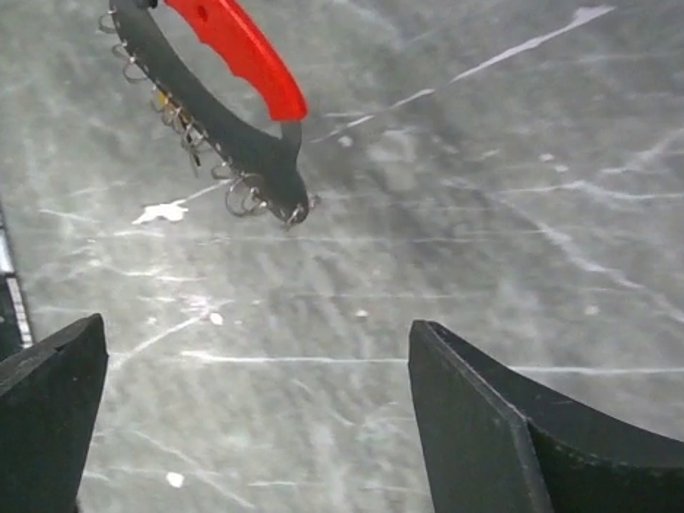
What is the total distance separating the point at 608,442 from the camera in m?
0.075

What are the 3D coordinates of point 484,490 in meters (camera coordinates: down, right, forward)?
(0.035, 0.021, 0.096)

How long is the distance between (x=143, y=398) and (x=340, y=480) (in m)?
0.140

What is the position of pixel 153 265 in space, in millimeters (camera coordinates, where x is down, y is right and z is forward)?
(6, -129, 422)

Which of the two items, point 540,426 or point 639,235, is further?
point 639,235

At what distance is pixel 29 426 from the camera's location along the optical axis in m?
0.100

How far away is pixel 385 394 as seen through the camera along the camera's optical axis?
0.386m

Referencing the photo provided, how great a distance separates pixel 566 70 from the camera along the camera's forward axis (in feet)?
1.297

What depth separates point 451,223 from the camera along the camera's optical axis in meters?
0.394

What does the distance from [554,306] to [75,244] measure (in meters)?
0.320

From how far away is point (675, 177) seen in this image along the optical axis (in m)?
0.377

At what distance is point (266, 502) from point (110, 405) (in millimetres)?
123

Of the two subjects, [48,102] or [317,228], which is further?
[48,102]

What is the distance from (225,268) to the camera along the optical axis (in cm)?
41.4

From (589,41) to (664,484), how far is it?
0.393 m

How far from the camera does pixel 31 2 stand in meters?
0.470

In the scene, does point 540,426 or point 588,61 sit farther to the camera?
point 588,61

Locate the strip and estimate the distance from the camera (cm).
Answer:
(229,12), 23.4 cm
